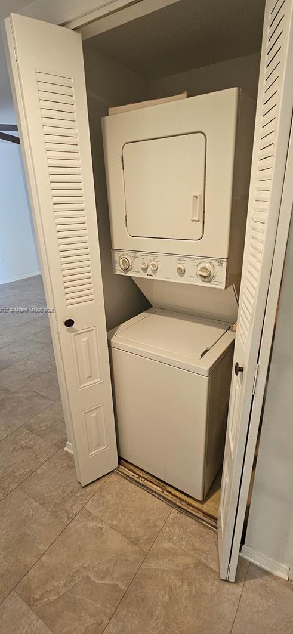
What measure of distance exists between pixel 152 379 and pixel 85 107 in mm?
1249

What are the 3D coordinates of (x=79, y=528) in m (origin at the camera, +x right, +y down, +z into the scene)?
(-0.34, 1.05, 1.55)

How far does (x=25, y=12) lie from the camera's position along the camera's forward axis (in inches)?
49.9

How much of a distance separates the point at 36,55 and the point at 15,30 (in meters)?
0.09

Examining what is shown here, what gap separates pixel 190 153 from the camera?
4.04ft

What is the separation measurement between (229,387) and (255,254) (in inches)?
35.4

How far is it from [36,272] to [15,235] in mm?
1002

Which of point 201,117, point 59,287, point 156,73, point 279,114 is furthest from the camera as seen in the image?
point 156,73

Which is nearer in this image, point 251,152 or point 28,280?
point 251,152

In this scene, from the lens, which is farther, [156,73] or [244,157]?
[156,73]

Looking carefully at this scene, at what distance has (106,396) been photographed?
1680 millimetres

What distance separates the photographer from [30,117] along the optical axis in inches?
45.7

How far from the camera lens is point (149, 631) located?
1181 millimetres

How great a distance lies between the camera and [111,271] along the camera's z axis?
178cm

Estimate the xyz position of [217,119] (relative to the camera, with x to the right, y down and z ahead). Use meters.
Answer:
(0.27, -0.75, 1.14)

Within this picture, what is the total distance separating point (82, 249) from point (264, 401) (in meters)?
0.99

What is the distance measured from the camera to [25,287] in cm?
578

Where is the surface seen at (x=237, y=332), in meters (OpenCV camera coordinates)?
(0.35, 0.06, 1.17)

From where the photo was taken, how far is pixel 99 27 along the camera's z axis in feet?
3.86

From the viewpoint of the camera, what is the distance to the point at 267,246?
2.65ft

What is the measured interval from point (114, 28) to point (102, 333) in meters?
1.35

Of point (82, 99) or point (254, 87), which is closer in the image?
point (82, 99)

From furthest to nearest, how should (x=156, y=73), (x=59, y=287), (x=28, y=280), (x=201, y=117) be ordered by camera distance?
(x=28, y=280) → (x=156, y=73) → (x=59, y=287) → (x=201, y=117)
